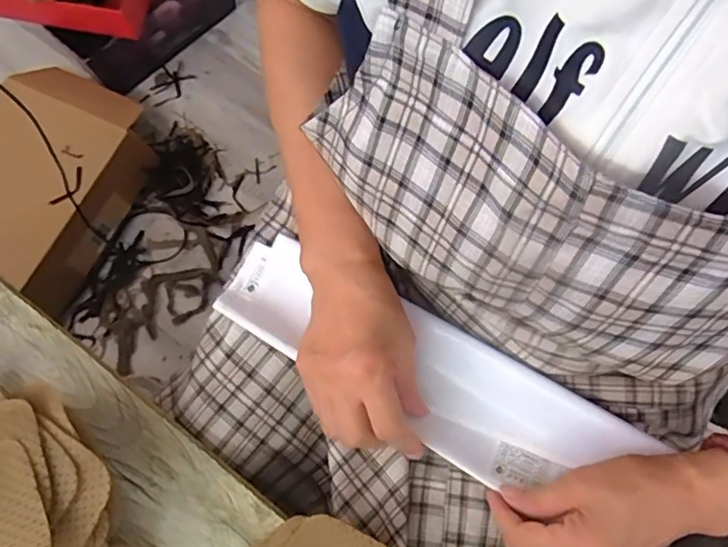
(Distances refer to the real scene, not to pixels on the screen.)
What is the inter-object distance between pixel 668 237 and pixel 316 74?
0.868ft

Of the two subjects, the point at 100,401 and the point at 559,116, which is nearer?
the point at 559,116

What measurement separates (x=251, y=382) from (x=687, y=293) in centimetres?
29.6

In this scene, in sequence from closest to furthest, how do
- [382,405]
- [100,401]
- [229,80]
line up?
[382,405], [100,401], [229,80]

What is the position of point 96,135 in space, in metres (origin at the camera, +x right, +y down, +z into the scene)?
(-0.467, -0.240, 0.982)

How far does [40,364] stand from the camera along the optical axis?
413 millimetres

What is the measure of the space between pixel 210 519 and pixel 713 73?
1.238 ft

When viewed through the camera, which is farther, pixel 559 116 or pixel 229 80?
pixel 229 80

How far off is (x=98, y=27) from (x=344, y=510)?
3.099 feet

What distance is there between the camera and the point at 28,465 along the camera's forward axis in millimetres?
323

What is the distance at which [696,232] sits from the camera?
8.41 inches

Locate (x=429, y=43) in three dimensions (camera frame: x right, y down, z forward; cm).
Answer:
(2.9, -10.2, 24.9)

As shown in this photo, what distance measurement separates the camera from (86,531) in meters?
0.322

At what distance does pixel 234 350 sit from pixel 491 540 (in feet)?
0.759

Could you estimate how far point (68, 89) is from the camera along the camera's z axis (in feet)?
3.452

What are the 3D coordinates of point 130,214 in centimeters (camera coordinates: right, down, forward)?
(-42.1, -10.6, 101.5)

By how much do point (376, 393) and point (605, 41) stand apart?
0.232 m

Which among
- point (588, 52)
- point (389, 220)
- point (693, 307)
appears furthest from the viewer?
point (389, 220)

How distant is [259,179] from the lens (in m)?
1.047

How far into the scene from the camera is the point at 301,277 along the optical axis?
0.439m

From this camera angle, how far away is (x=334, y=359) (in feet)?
1.195

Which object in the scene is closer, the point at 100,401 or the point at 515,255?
the point at 515,255

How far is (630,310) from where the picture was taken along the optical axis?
261 mm
